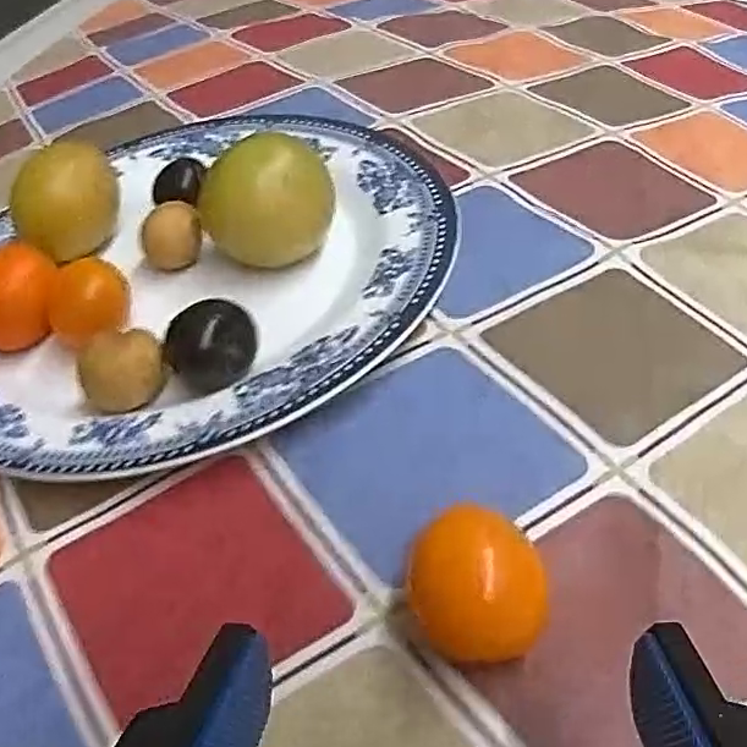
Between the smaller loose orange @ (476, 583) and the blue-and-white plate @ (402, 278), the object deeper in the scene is the blue-and-white plate.
